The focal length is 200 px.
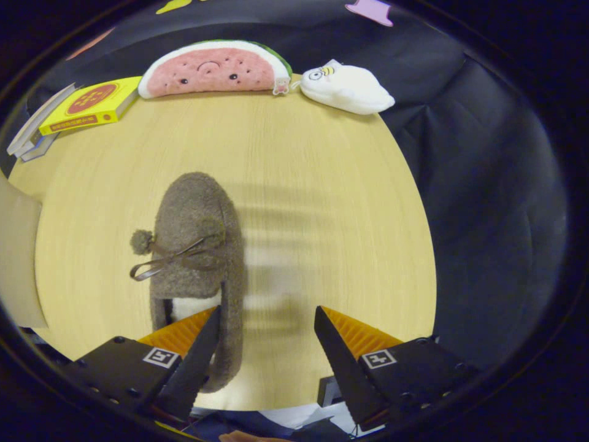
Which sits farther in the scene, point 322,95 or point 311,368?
point 322,95

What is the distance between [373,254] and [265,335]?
0.17 metres

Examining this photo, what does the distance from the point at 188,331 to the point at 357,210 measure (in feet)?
0.81

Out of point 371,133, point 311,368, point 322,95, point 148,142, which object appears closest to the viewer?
point 311,368

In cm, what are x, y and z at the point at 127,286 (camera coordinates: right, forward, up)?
(-18.4, 14.8, -8.5)

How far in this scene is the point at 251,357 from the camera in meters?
0.16

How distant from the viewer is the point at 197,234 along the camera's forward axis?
14.3cm

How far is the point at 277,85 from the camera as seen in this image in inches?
11.44

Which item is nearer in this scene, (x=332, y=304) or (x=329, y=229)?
(x=332, y=304)

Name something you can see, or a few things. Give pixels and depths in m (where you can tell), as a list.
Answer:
- white plush [348, 88]: 0.272 m
- small pompom [142, 241]
- yellow box [91, 105]
- watermelon plush [213, 69]
- beige panel [11, 251]
- thin ribbon bow [167, 261]: 0.126 m

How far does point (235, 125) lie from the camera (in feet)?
0.88

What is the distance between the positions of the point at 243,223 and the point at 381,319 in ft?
0.74

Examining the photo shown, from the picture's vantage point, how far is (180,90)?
23.7 cm

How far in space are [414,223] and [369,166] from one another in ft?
0.43

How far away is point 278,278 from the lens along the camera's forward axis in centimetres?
20.4

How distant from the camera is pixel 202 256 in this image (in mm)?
138

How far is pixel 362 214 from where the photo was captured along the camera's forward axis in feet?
0.85

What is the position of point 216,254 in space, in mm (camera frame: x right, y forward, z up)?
(-61, 145, -30)
